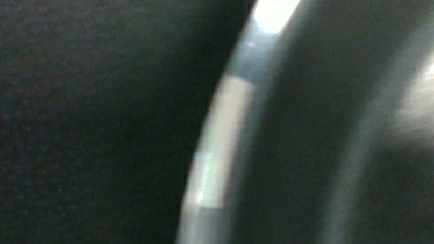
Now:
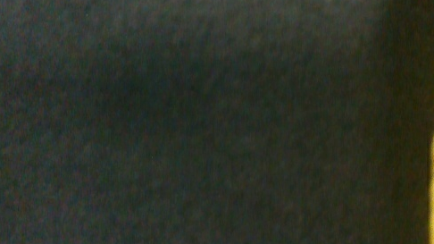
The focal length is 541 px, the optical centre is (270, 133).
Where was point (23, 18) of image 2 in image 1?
out of view
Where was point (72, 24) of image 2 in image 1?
out of view
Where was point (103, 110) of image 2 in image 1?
out of view
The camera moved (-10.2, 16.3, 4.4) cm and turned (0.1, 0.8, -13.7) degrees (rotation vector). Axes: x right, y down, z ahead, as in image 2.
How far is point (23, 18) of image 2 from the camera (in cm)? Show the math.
In image 1: out of view, so can't triangulate
Depth by eye ≈ 8.0 cm
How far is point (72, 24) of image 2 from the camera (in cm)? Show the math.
In image 1: out of view, so can't triangulate
Depth by eye ≈ 8.0 cm
